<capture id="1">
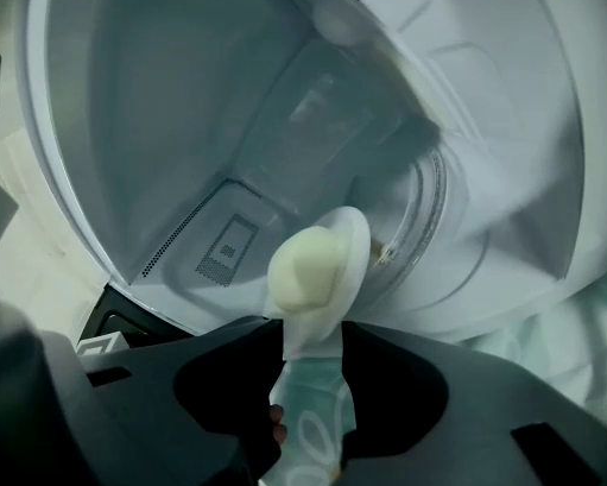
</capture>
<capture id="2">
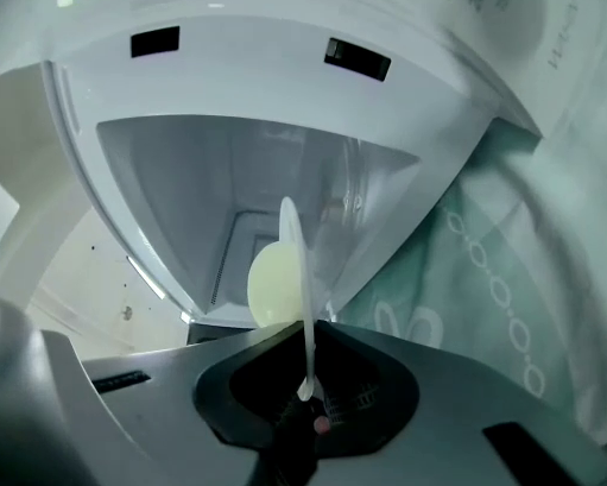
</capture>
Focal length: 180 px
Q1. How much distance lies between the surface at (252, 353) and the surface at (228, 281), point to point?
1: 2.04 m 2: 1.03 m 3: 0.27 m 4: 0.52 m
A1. 3: 0.27 m

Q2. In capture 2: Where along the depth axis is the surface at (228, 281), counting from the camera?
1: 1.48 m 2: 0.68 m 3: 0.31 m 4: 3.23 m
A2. 3: 0.31 m

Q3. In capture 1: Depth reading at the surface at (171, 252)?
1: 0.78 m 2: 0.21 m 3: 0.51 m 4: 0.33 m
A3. 2: 0.21 m

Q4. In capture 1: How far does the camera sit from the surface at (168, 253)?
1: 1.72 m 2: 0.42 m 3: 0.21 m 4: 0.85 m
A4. 3: 0.21 m

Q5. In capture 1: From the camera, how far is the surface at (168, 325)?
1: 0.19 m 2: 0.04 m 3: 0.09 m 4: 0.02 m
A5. 1: 0.19 m

